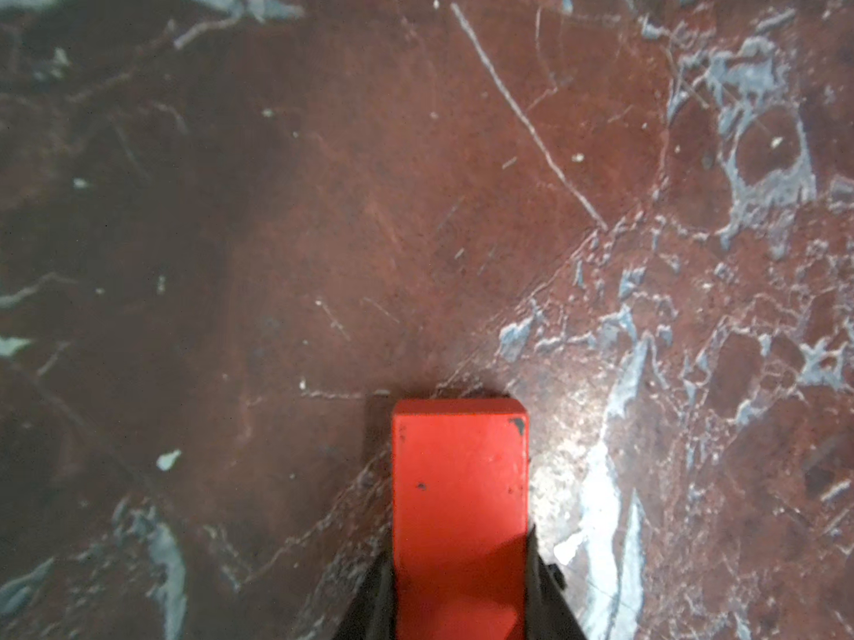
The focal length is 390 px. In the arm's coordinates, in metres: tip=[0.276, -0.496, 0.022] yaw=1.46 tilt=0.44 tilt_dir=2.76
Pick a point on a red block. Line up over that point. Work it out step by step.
Red block: at (459, 511)
Where the gripper would land: (457, 565)
Error right in the image ≈ -0.001 m
Error up in the image ≈ 0.018 m
Image right, in the arm's axes = (cos(yaw), sin(yaw)) = (cos(1.46), sin(1.46)) = (0.111, 0.994)
Image up, in the arm's axes = (-sin(yaw), cos(yaw)) = (-0.994, 0.111)
Move = error right × image right + error up × image up = -0.001 × (0.111, 0.994) + 0.018 × (-0.994, 0.111) = (-0.018, 0.001) m
New position = tip + move = (0.276, -0.496) + (-0.018, 0.001) = (0.258, -0.495) m
Distance to move = √((-0.018)² + 0.001²) = 0.018 m
Lined up already (within 0.02 m)? 0.018 < 0.02, so yes
